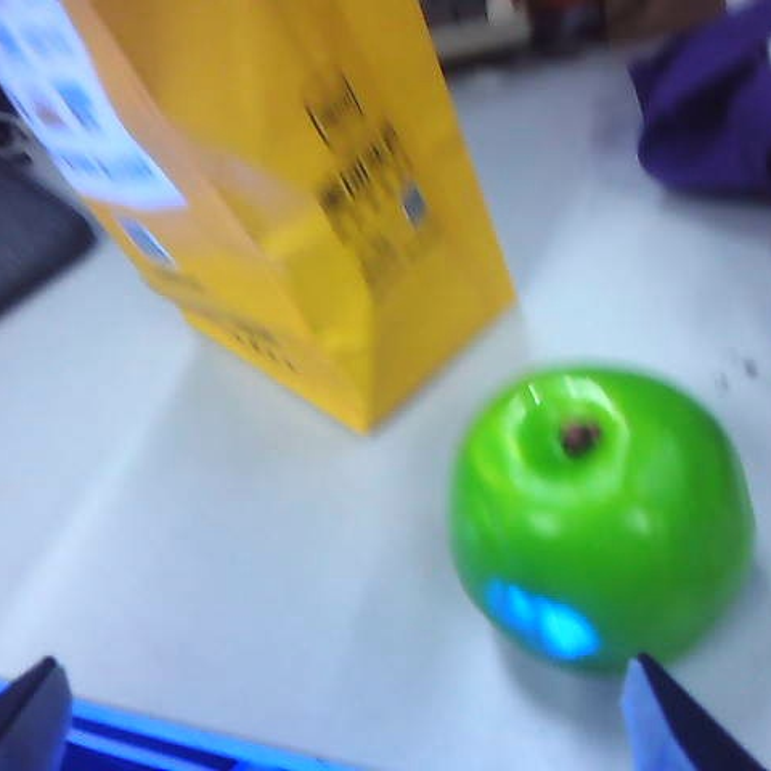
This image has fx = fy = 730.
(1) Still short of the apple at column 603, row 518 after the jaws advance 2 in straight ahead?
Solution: Yes.
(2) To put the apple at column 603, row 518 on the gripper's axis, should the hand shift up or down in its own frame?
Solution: Down.
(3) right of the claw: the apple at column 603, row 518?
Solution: Yes.
